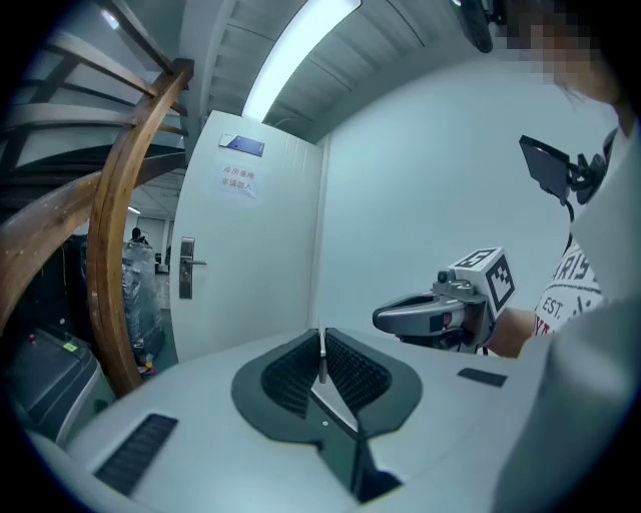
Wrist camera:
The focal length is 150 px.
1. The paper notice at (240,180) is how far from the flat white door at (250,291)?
28.2 inches
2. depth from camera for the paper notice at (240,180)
33.3 inches
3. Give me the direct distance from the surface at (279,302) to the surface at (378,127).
52.4 inches
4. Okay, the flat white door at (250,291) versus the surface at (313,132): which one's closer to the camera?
the flat white door at (250,291)
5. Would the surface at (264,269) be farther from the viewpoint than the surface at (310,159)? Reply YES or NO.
NO
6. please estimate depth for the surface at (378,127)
29.4 inches
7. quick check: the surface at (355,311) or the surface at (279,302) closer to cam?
the surface at (355,311)
